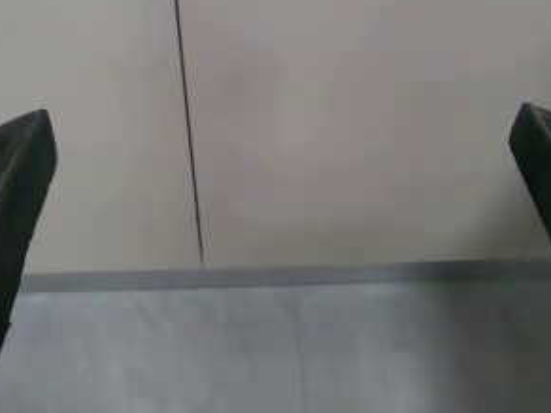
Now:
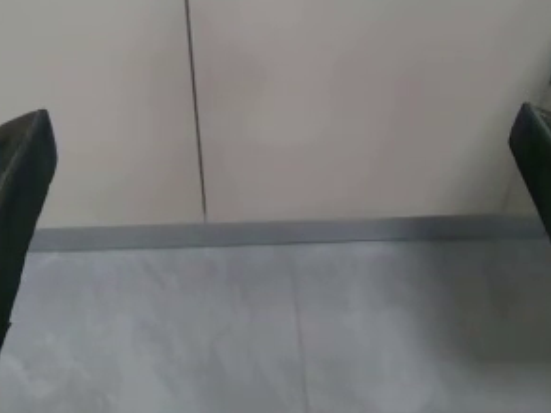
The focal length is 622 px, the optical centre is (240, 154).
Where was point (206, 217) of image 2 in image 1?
[203, 263]
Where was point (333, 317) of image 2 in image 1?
[339, 367]
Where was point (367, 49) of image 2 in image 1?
[379, 91]
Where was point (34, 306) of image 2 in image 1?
[19, 353]
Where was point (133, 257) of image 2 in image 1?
[125, 298]
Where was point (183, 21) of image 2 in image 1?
[177, 62]
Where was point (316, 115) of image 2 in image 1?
[322, 159]
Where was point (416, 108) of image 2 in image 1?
[431, 151]
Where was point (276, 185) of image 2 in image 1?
[278, 230]
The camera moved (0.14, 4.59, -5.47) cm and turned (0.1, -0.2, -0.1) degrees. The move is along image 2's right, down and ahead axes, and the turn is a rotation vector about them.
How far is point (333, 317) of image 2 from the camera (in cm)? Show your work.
In image 1: (339, 367)
Lens distortion: small
Corrected for the turn = (339, 367) rotated by (-0.1, 0.2, 0.1) degrees = (341, 369)
Shift in y = 369 - 317 = 52 px
Pixels from centre = 369 - 154 = 215 px
Depth = (focal length · move down - pixels from centre · move ahead) / shift = (622 · 4.59 - 215 · (-5.47)) / 52 = (2854.98 - (-1176.05)) / 52 = 4031.03 / 52 = 77.5 cm
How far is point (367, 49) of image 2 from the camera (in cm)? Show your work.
In image 1: (379, 91)
Lens distortion: small
Corrected for the turn = (379, 91) rotated by (-0.1, 0.2, 0.1) degrees = (381, 92)
Shift in y = 92 - 49 = 43 px
Pixels from centre = 92 - 154 = -62 px
Depth = (focal length · move down - pixels from centre · move ahead) / shift = (622 · 4.59 - (-62) · (-5.47)) / 43 = (2854.98 - 339.14) / 43 = 2515.84 / 43 = 58.5 cm
